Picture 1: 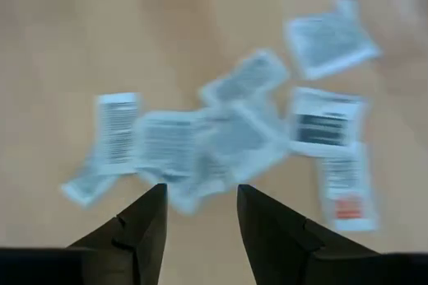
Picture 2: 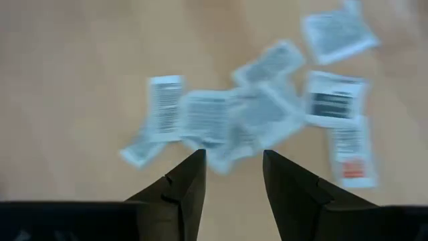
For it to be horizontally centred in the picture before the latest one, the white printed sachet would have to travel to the left.
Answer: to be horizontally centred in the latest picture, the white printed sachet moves left.
